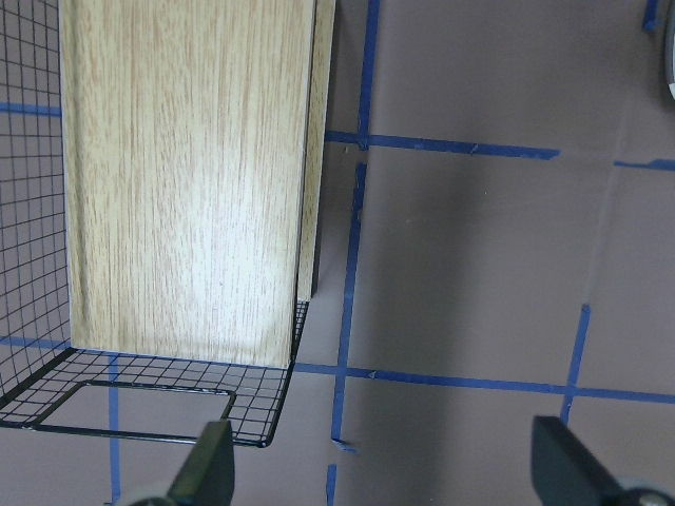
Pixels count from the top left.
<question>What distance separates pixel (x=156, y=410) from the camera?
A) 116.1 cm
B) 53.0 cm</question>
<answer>B</answer>
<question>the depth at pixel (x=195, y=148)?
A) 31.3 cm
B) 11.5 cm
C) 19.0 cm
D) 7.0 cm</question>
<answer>A</answer>
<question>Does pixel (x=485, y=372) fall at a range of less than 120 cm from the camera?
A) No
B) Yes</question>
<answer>B</answer>
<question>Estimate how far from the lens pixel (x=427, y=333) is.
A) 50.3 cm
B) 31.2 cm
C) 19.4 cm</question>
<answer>A</answer>
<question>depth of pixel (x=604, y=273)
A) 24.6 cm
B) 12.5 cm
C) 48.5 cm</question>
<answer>C</answer>
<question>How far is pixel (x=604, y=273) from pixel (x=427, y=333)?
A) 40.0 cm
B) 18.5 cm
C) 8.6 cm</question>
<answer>B</answer>
